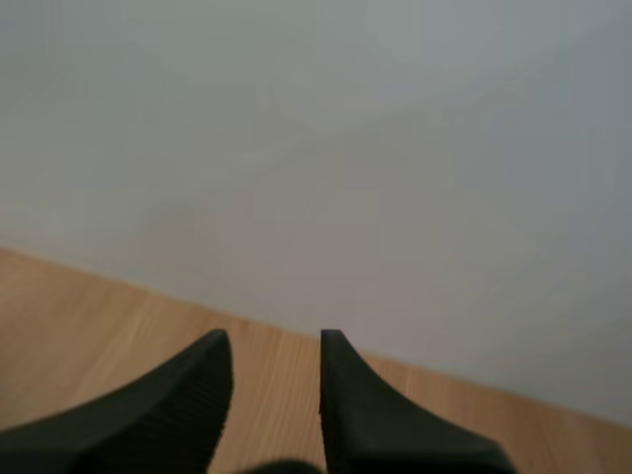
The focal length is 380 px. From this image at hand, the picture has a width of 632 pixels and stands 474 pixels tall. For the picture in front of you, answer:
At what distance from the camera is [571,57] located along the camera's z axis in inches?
9.82

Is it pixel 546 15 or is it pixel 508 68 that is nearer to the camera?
pixel 546 15

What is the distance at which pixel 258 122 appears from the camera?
0.32m

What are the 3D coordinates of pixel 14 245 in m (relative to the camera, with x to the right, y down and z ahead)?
(-0.407, 0.006, 0.506)

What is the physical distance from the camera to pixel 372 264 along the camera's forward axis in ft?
1.30

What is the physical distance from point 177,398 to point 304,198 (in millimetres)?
292

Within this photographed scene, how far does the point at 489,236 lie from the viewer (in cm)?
34.7

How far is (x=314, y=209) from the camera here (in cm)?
36.7

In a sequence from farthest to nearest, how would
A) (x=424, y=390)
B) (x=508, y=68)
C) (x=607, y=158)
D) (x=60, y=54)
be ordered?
(x=424, y=390), (x=60, y=54), (x=607, y=158), (x=508, y=68)

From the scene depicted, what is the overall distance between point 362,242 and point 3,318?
419 millimetres

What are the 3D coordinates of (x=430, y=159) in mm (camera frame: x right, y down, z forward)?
(91, -67, 312)

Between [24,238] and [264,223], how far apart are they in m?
0.34

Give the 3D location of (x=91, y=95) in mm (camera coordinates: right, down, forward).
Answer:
(-200, -129, 334)

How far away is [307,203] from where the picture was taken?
14.31 inches

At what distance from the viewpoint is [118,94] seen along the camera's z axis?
12.92 inches

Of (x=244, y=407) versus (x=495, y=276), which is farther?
(x=244, y=407)

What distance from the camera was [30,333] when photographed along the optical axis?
1.406 feet

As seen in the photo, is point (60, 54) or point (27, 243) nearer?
point (60, 54)

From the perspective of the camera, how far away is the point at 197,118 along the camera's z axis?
32.9 centimetres

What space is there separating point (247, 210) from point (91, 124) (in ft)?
0.54

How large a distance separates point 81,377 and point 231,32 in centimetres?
37.5

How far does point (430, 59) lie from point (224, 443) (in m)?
0.39

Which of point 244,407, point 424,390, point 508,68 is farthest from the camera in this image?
point 424,390
